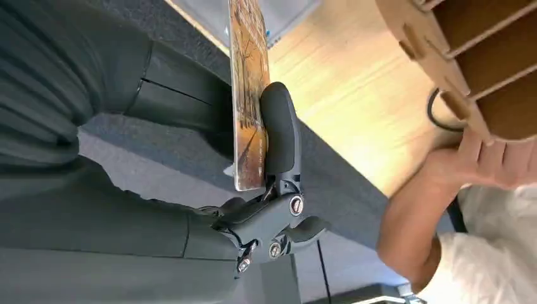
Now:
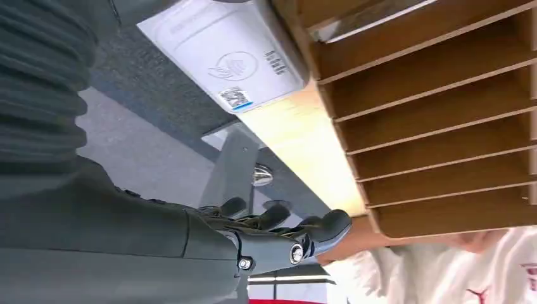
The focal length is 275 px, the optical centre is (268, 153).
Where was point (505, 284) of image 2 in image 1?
out of view
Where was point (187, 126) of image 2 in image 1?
[207, 162]
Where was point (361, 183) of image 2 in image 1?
[455, 60]
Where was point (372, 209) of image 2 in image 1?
[476, 103]
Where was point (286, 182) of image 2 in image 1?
[319, 199]
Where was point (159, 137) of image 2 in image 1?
[182, 180]
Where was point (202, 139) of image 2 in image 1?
[224, 172]
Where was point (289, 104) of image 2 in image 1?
[312, 44]
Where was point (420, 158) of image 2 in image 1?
out of view
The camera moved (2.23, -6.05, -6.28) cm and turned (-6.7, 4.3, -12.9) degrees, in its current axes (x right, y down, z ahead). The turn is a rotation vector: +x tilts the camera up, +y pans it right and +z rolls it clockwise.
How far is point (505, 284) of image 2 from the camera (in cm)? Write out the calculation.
Same point in image 1: out of view, so can't triangulate
Depth ≈ 62.4 cm
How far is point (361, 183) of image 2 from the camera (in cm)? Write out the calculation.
Same point in image 1: (455, 60)
Lens distortion: small
With the camera's turn undone = (455, 60) rotated by (6.7, -4.3, 12.9) degrees = (452, 71)
Disparity in y = 71 - 183 = -112 px
Pixels from centre = 71 - 153 = -82 px
Depth = (focal length * move down - pixels from centre * move ahead) / disparity = (275 * (-6.05) - (-82) * (-6.28)) / (-112) = (-1663.75 - 514.96) / (-112) = -2178.71 / (-112) = 19.5 cm
